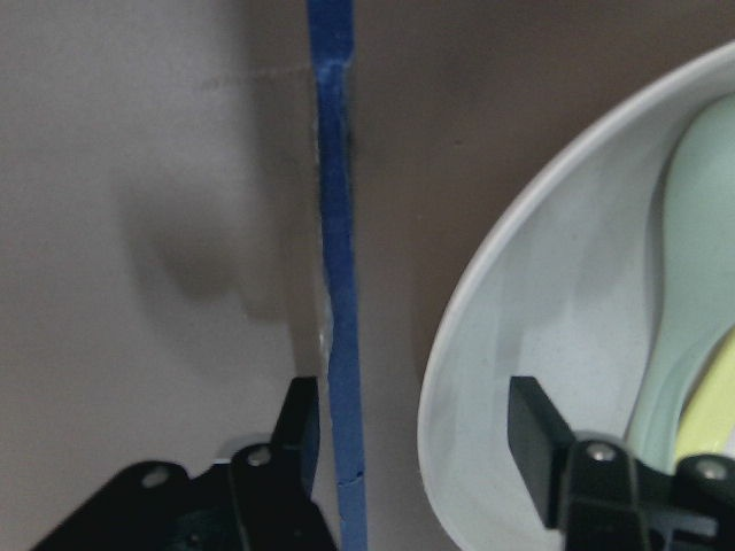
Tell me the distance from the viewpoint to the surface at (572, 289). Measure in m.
0.162 meters
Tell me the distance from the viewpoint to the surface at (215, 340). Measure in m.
0.157 meters
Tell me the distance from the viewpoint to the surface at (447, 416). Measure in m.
0.177 meters
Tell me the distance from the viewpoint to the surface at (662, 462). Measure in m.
0.196 meters
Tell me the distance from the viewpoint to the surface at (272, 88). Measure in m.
0.128 meters
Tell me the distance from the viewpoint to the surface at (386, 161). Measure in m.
0.140 meters
